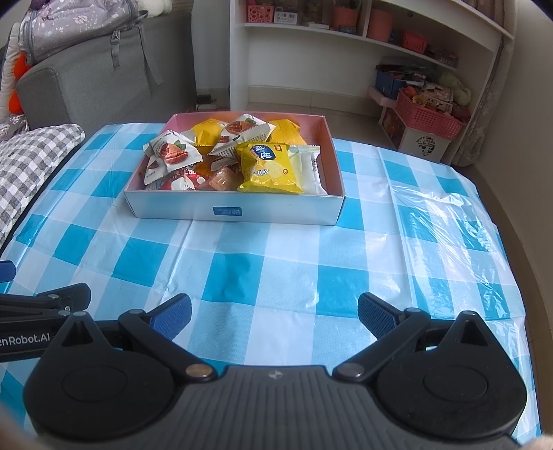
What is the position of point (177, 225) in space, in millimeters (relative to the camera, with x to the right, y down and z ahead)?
(-114, -12, 292)

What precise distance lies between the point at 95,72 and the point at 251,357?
0.658 meters

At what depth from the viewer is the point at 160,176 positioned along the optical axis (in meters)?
0.272

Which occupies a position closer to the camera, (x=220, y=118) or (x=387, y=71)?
(x=220, y=118)

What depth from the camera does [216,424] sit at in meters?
0.039

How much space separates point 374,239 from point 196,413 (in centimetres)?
28.5

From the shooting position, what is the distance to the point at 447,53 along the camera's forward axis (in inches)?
28.59

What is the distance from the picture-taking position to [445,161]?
3.176 feet

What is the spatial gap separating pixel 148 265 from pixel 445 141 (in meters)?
1.180

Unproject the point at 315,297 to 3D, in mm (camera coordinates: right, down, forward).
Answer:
(40, 59, 240)

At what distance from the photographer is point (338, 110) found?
1.224m

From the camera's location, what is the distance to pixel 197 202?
0.271m

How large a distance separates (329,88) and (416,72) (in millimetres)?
463

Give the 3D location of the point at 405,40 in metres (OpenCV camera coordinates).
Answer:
(0.561, -0.830, 0.752)

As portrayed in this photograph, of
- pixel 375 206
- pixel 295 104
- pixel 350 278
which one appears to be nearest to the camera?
pixel 350 278

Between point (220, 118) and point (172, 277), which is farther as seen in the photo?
point (220, 118)

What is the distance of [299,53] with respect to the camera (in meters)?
1.006

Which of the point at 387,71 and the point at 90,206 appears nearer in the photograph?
the point at 90,206

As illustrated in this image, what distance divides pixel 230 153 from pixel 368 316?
0.825ft

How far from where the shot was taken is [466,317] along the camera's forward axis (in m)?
0.071

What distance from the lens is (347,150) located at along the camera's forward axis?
40.5 centimetres

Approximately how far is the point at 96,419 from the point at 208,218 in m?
0.268

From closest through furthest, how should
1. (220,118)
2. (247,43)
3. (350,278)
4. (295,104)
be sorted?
(350,278) → (220,118) → (247,43) → (295,104)
